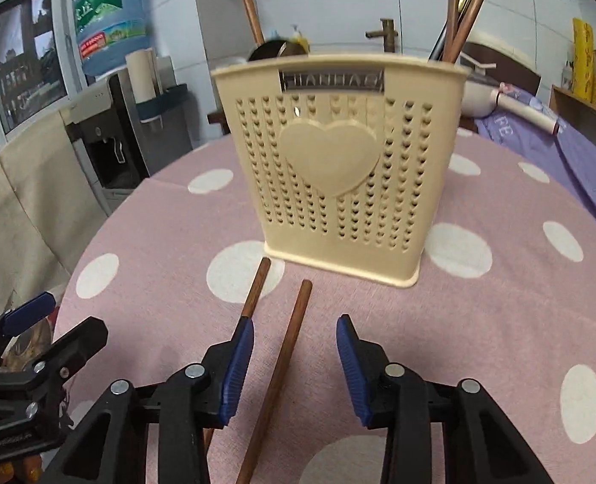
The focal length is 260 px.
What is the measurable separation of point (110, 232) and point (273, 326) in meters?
0.283

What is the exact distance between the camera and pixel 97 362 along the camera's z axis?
15.6 cm

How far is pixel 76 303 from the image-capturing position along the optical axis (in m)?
0.205

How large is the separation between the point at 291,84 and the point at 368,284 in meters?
0.148

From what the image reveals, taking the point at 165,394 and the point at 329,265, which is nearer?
the point at 165,394

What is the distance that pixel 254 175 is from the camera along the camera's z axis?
17.3 cm

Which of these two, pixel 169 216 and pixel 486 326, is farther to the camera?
pixel 169 216

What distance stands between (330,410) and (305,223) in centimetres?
12.7

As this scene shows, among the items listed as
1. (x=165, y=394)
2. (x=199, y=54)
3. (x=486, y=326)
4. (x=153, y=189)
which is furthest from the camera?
(x=199, y=54)

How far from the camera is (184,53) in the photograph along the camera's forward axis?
0.659 meters

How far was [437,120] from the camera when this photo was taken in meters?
0.100

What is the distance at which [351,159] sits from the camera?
0.443 feet

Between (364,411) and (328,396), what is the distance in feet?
0.266

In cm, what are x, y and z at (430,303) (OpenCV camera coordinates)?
(9.8, 4.4, 17.3)

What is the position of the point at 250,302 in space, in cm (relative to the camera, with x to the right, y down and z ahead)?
(-3.5, 4.5, 18.8)

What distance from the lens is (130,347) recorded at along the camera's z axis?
16.8 centimetres

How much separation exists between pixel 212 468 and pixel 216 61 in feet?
3.248

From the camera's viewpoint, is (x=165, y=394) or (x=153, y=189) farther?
(x=153, y=189)

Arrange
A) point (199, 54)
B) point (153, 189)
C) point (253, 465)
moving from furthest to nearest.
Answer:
point (199, 54) → point (153, 189) → point (253, 465)

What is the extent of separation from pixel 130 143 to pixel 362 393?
0.875m

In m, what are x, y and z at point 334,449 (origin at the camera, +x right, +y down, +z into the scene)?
(0.021, 0.114, 0.109)

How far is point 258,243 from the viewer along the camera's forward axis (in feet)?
0.797

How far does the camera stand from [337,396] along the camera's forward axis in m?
0.134
